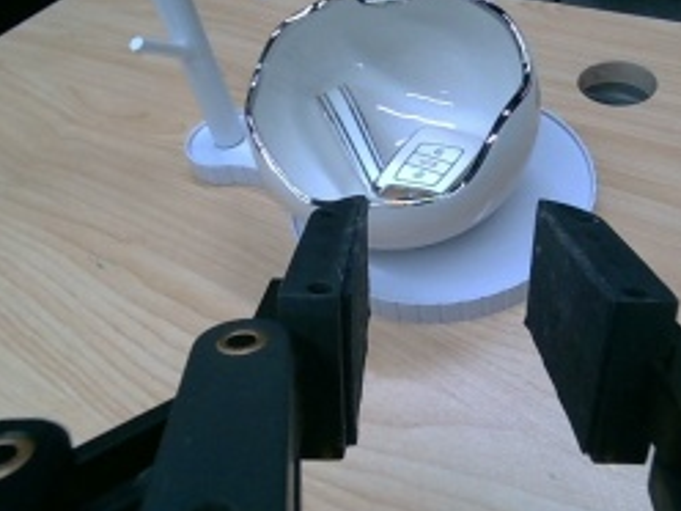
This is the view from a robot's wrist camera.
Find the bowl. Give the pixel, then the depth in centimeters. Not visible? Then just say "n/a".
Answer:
399,133, 32 centimetres
